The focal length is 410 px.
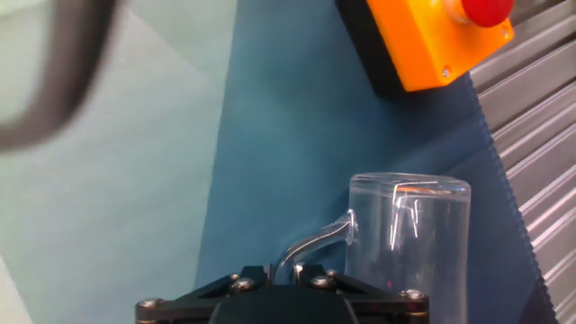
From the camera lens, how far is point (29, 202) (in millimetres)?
211

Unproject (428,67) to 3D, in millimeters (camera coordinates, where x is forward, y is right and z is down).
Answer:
(240, 81, -53)

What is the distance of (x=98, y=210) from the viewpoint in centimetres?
22.6

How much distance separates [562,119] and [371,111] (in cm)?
22.4

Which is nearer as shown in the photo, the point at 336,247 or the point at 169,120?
the point at 169,120

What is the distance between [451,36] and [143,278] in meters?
0.229

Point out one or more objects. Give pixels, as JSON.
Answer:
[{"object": "cup", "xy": [407, 238]}]

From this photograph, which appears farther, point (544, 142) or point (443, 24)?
point (544, 142)

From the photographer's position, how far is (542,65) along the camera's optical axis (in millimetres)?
374

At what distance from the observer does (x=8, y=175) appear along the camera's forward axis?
0.207 metres

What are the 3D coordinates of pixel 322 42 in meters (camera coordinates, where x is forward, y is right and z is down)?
(0.276, 0.022, -0.078)

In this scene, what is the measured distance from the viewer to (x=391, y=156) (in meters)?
0.307

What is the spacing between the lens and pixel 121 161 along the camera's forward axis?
0.229 metres

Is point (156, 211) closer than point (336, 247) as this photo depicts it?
Yes

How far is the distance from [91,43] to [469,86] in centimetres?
28.0

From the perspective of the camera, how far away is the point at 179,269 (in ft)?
0.808

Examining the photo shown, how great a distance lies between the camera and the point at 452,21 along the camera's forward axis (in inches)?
9.41

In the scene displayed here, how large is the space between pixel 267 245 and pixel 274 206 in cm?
2.6
